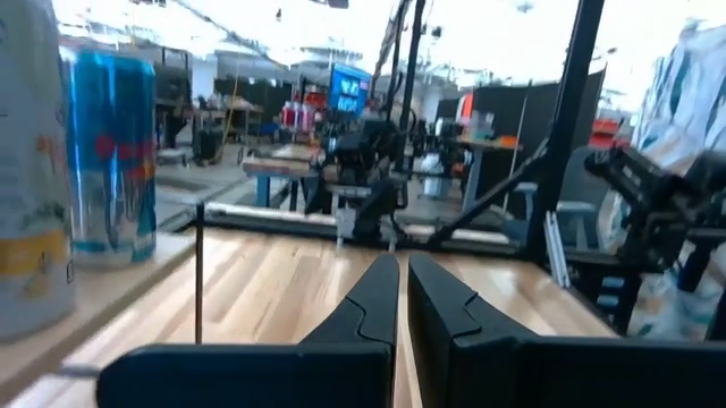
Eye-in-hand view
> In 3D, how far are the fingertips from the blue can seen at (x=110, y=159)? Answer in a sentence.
Measured from the fingertips, the blue can seen at (x=110, y=159) is 210mm away.
